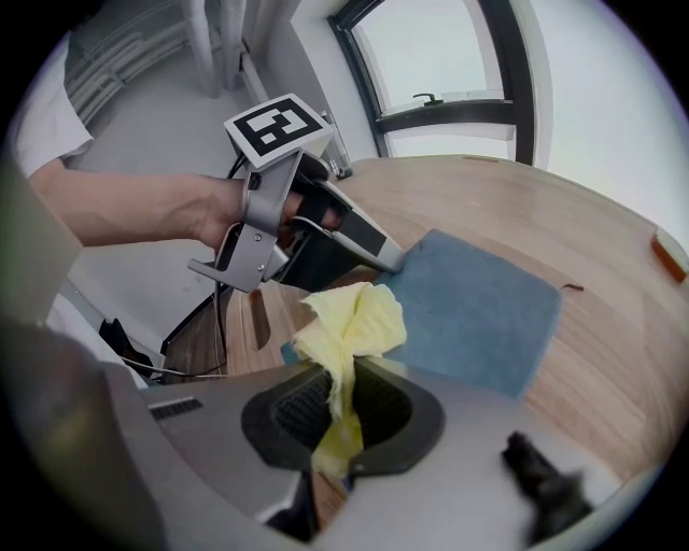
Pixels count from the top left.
| the spot at (482,213) range from camera | 19 centimeters |
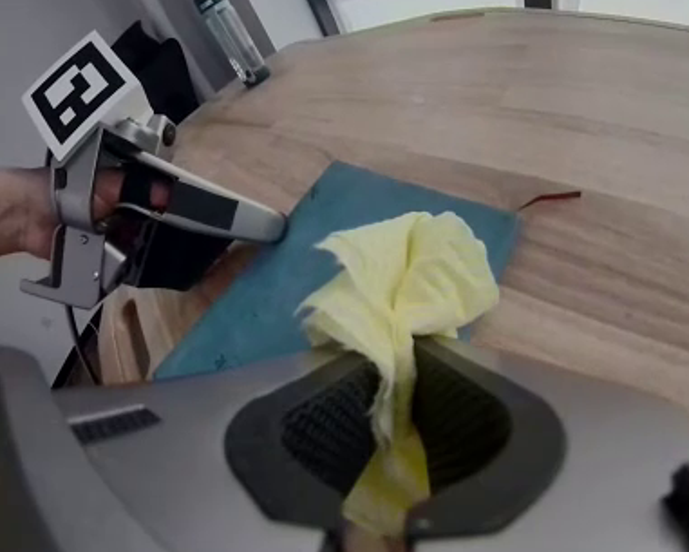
| the spot at (498,19) range from camera | 27 centimeters |
